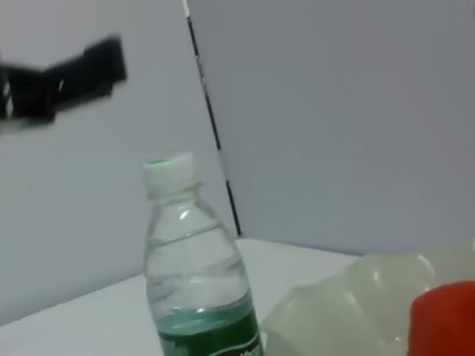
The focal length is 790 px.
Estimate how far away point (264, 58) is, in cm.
82.6
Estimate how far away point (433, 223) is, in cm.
68.4
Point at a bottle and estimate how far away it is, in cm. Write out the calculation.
Position in the image: (196, 279)
Endpoints: (155, 320), (251, 296)
Size in pixels = sqrt((251 - 155)^2 + (320 - 296)^2) = 99 px
True size: about 5.7 cm
Depth = focal length * true size / size in pixels = 790 * 5.7 / 99 = 45.5 cm
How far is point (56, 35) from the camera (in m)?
0.876
